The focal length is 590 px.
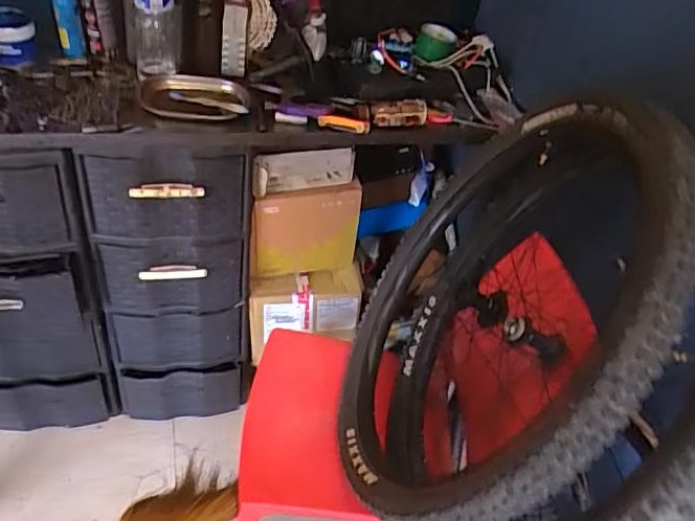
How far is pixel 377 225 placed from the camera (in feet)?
5.10

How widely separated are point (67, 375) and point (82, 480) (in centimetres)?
26.5

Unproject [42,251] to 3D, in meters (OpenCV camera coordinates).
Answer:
(-0.593, -0.018, 1.114)

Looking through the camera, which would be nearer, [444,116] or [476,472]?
[476,472]

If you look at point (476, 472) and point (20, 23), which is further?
point (20, 23)

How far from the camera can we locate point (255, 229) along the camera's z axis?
1.30m

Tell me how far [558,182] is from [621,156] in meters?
0.15

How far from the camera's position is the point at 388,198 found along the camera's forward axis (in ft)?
5.01

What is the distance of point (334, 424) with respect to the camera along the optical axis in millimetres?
1108

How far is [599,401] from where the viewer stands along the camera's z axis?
609mm

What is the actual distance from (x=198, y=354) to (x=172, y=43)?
0.69 m

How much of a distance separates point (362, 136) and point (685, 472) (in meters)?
0.74

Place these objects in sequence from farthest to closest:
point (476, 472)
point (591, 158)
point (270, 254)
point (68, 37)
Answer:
point (270, 254) → point (68, 37) → point (591, 158) → point (476, 472)

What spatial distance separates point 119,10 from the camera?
112.4cm

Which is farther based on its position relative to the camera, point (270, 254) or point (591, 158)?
point (270, 254)

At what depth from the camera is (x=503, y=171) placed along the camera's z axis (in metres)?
1.10

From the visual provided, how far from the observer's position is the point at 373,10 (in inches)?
52.56

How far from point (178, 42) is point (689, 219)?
37.69 inches

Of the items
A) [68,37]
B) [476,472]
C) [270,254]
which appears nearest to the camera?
[476,472]

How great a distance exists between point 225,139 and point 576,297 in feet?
2.10

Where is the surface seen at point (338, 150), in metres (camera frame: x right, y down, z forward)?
(-0.020, -0.225, 1.218)

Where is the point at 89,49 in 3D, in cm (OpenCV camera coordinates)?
(-53.1, -43.3, 120.0)

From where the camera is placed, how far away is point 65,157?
39.80 inches
